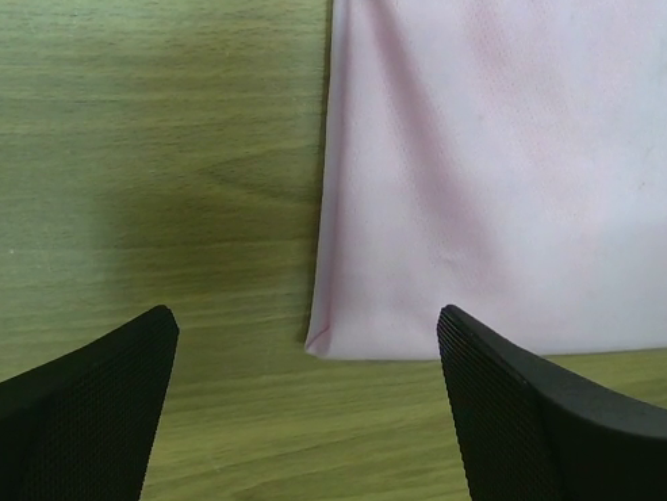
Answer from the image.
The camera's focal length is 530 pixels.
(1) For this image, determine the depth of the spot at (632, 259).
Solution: It's 23.2 cm away.
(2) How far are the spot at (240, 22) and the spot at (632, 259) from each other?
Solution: Approximately 19.0 cm.
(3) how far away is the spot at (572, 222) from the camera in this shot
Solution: Close to 21.6 cm.
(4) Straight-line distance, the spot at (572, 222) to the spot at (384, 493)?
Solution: Looks like 14.6 cm.
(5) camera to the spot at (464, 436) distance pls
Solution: The spot at (464, 436) sits about 12.3 cm away.
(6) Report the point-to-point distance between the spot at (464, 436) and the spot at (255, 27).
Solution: It's about 13.1 cm.
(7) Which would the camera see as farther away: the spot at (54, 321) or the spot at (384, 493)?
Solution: The spot at (384, 493) is further.
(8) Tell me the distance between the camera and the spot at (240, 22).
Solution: The spot at (240, 22) sits about 16.2 cm away.
